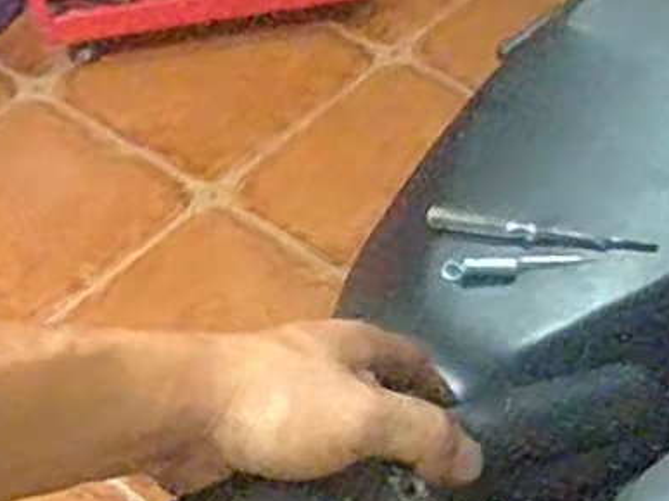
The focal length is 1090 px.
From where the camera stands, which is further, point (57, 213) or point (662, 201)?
point (57, 213)

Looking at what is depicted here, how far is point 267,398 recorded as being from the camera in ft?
1.18

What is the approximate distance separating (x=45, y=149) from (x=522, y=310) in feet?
4.38

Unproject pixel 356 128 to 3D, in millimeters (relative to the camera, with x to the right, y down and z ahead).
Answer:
(41, -213, 1944)

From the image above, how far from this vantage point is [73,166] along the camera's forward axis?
1892 millimetres

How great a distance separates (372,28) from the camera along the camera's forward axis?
6.855 feet

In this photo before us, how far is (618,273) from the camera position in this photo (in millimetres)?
770

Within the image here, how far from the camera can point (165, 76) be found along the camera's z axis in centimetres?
202.0

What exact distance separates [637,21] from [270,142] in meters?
1.08

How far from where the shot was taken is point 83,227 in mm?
1831

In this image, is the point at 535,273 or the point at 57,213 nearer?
the point at 535,273

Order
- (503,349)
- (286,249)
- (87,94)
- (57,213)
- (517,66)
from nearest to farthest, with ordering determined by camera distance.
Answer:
(503,349) → (517,66) → (286,249) → (57,213) → (87,94)

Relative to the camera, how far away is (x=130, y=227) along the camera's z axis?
1.82 metres

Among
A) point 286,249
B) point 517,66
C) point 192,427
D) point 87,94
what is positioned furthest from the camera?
point 87,94

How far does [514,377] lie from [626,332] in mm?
87

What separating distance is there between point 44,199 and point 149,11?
16.71 inches

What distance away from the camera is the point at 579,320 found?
756mm

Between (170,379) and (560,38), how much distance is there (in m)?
0.64

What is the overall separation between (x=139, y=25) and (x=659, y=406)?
149.8cm

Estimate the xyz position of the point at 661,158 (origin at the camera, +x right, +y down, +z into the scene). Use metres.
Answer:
(0.248, -0.070, 0.822)

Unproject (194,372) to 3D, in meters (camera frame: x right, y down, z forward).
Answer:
(-0.046, 0.040, 0.355)

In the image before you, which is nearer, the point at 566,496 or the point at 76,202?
the point at 566,496

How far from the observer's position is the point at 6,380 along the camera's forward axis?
313 mm
